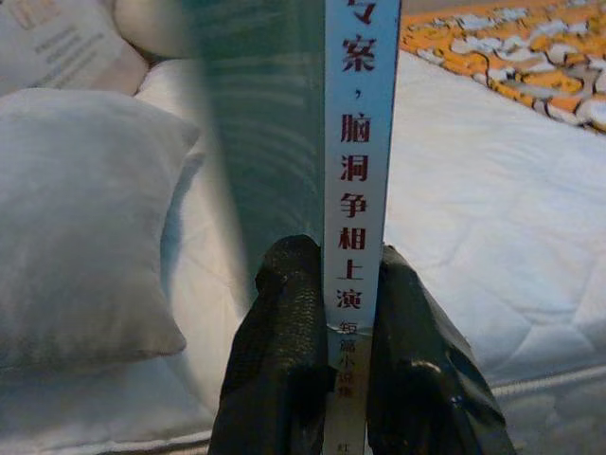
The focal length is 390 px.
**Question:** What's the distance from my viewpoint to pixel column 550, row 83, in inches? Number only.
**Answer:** 27.8

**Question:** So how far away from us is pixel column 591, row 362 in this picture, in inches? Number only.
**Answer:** 15.1

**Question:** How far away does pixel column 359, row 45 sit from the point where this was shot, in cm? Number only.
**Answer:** 5.9

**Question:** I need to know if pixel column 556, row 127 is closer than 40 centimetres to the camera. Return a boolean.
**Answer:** False

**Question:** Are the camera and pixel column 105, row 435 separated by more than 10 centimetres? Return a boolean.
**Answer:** True

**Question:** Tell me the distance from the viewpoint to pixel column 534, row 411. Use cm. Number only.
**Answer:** 40.9

